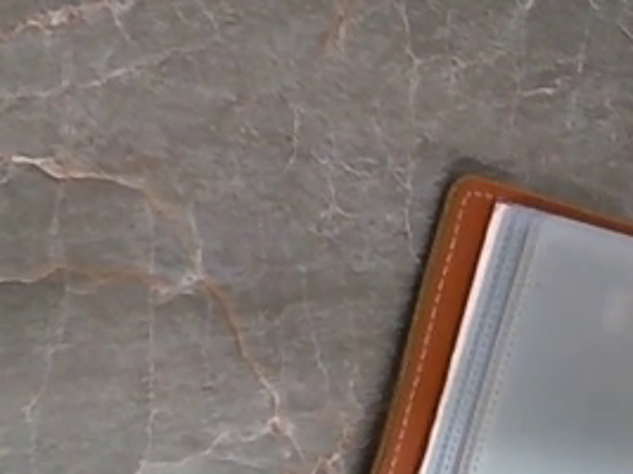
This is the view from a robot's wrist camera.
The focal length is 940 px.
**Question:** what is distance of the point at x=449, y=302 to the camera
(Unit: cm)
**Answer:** It's 20.0 centimeters away.

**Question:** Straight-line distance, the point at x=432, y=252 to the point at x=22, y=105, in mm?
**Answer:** That's roughly 90 millimeters.

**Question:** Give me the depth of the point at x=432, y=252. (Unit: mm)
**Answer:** It's about 199 millimeters away.

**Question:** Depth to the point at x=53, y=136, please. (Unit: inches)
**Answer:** 6.3 inches from the camera.

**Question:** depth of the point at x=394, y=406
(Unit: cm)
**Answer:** It's 20.0 centimeters away.

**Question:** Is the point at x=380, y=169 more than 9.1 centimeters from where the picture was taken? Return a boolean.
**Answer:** true

